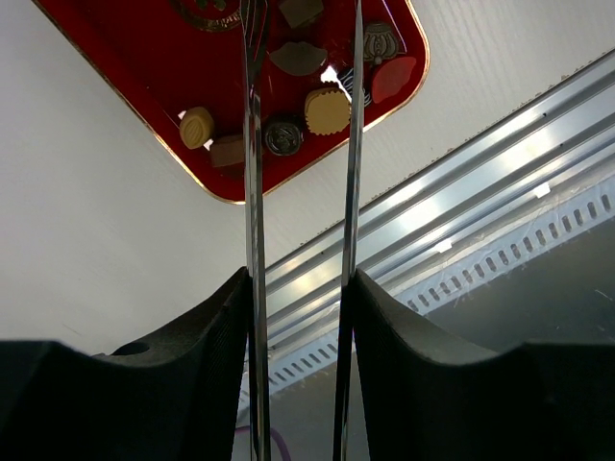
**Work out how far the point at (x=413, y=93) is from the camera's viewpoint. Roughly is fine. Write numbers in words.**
Twenty-three centimetres.

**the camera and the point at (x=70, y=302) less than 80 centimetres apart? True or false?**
True.

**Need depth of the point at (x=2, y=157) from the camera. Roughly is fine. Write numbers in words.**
Twenty-six centimetres.

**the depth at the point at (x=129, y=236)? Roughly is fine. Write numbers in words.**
Thirty centimetres.

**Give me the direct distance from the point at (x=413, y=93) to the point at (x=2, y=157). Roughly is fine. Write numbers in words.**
Twenty-eight centimetres.

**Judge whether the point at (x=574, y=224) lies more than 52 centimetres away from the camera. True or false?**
False.

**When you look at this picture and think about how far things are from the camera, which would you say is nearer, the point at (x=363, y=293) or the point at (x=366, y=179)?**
The point at (x=363, y=293).

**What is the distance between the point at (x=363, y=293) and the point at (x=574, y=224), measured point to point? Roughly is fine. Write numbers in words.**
Twenty-eight centimetres.

